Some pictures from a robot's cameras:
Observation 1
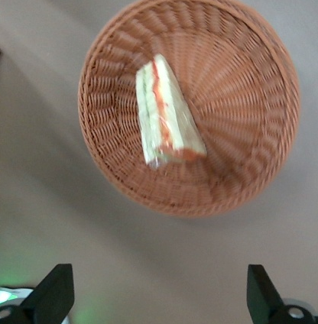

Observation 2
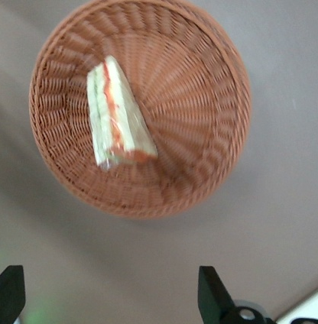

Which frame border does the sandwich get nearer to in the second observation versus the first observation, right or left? left
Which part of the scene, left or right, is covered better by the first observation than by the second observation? left
